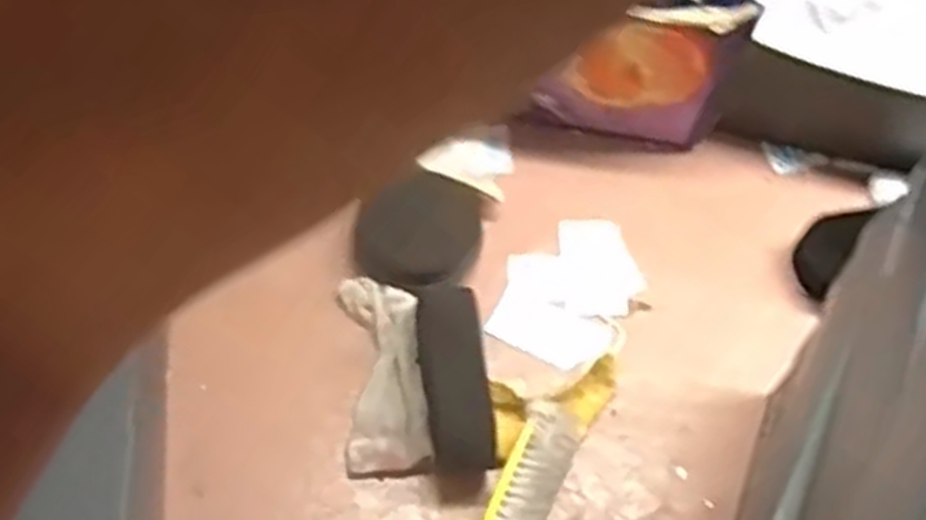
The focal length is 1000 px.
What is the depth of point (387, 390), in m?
0.68
